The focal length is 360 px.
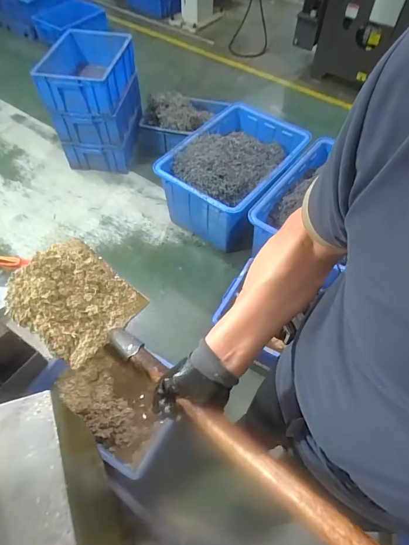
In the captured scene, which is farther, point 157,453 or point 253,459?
point 157,453

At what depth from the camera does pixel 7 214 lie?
1.82 metres

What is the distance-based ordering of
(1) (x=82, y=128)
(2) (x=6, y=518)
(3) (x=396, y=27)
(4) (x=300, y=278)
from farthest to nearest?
(3) (x=396, y=27), (1) (x=82, y=128), (2) (x=6, y=518), (4) (x=300, y=278)

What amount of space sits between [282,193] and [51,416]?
4.081ft

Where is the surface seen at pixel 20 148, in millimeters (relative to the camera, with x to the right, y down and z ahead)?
(-1053, -710, 2087)

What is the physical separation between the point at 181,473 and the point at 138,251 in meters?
0.95

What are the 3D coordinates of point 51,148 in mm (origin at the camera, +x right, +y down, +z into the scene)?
(-883, -714, 2099)

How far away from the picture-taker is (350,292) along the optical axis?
1.017 feet

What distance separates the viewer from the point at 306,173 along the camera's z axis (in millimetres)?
1629

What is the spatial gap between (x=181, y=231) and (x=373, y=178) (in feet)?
5.14

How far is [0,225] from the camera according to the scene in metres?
1.79

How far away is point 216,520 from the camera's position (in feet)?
3.79

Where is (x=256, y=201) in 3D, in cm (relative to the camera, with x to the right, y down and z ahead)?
(21.2, -29.2, 149.2)

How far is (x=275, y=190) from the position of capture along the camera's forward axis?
1.53 metres

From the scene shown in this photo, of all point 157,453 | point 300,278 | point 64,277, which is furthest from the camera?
point 157,453

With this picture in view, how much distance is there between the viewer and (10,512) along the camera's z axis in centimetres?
51.9

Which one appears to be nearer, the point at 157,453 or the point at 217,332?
the point at 217,332

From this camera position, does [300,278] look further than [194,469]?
No

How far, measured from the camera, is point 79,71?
1.85 metres

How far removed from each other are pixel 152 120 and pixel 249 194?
2.912 ft

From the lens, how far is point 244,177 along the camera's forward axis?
5.049ft

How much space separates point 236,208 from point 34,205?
1069 millimetres

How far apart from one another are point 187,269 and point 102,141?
80.6cm
